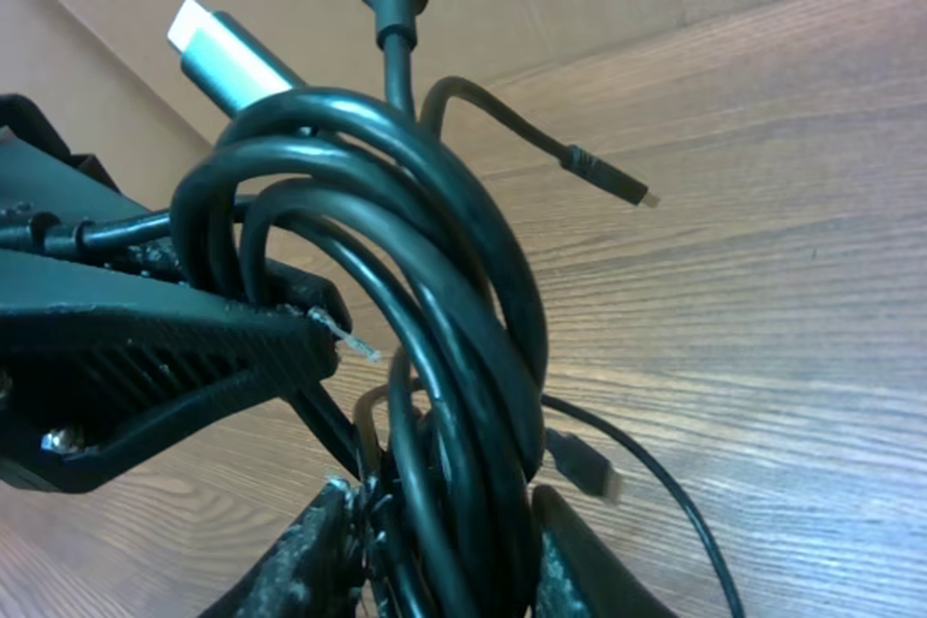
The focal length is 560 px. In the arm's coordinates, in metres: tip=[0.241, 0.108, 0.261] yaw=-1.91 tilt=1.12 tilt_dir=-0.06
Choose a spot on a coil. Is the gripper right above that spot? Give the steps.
Coil: pixel (442, 294)
Where the gripper would land: (450, 510)
Gap right in the picture ≈ 0.018 m
Gap up in the picture ≈ 0.016 m
Picture right, in the arm's axes = (cos(yaw), sin(yaw)) = (cos(-1.91), sin(-1.91)) = (-0.333, -0.943)
Picture up, in the arm's axes = (-sin(yaw), cos(yaw)) = (0.943, -0.333)
Move = gap right × picture right + gap up × picture up = 0.018 × (-0.333, -0.943) + 0.016 × (0.943, -0.333) = (0.009, -0.022) m
Target = tip + move = (0.241, 0.108) + (0.009, -0.022) = (0.250, 0.086) m
Distance to move = √(0.009² + (-0.022)²) = 0.024 m
Lined up (within 0.02 m)? 0.024 ≥ 0.02, so no
